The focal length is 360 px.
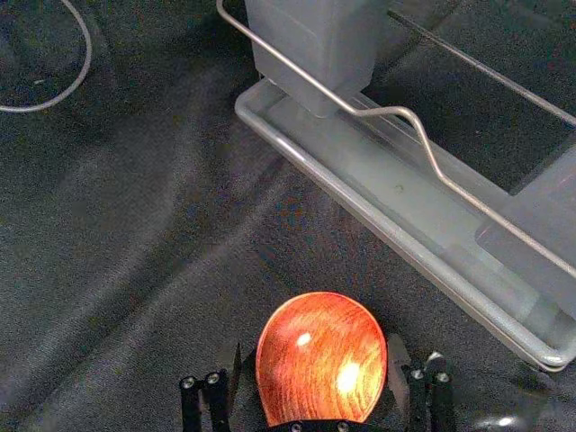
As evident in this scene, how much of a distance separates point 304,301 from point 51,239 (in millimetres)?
160

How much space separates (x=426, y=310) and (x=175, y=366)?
13.9 centimetres

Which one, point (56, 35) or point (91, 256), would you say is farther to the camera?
point (56, 35)

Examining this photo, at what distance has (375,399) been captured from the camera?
0.542 ft

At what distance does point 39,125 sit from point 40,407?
0.184m

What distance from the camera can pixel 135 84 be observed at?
0.264 metres

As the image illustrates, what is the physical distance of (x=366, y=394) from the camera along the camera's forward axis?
16.7 centimetres

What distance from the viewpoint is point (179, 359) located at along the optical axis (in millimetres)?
187

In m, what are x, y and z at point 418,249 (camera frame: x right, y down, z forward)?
(0.072, 0.018, 0.196)

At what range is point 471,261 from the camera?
19.4 cm

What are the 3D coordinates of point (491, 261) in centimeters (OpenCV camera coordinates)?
(11.2, 2.5, 19.3)

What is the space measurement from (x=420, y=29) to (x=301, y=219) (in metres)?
0.121

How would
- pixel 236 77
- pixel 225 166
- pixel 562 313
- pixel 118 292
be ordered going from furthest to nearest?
pixel 236 77
pixel 225 166
pixel 118 292
pixel 562 313

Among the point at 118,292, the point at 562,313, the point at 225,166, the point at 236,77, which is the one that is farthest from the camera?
the point at 236,77

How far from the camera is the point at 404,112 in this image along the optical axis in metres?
0.127

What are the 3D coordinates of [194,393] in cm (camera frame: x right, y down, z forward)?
(-3.4, 6.4, 12.8)

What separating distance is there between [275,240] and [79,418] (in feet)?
0.448

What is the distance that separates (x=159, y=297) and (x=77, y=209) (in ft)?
0.269

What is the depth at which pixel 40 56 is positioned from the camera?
0.273 m

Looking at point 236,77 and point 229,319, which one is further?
point 236,77

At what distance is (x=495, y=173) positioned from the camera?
0.238m

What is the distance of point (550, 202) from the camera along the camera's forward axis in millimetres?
123
